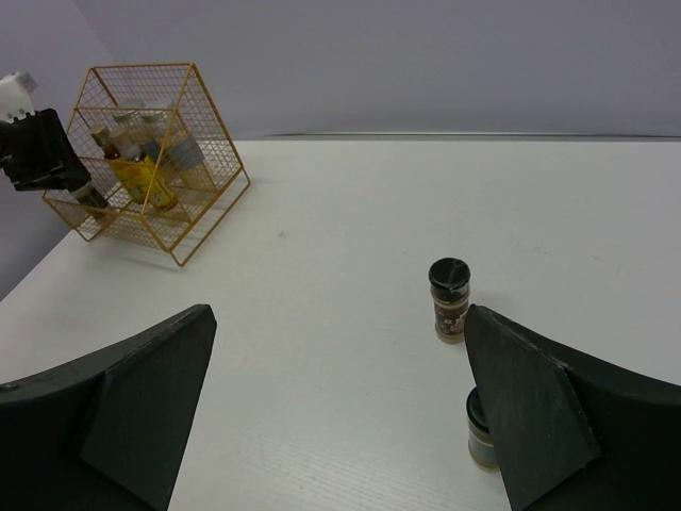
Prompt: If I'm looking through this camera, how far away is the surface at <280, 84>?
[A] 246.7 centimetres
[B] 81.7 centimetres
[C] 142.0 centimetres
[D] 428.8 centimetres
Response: B

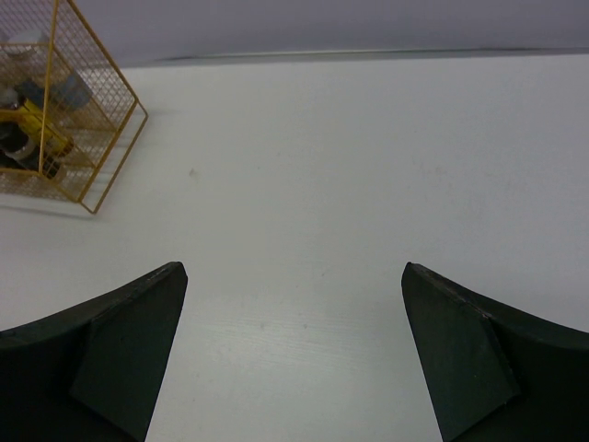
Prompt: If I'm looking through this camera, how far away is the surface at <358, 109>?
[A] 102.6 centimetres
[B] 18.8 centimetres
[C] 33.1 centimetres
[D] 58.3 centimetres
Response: D

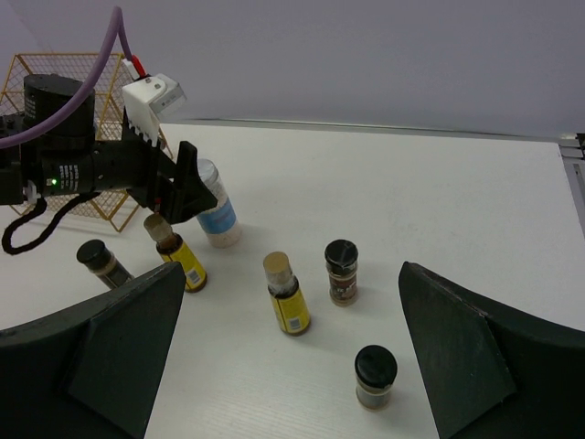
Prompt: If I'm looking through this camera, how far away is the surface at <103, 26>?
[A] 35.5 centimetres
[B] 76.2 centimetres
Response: B

